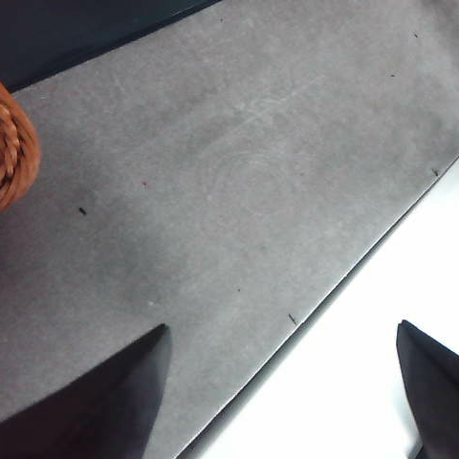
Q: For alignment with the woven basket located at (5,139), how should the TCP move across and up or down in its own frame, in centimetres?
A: Left: 13.4 centimetres and up: 3.9 centimetres
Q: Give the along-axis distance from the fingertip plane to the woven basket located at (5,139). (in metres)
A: About 0.104 metres
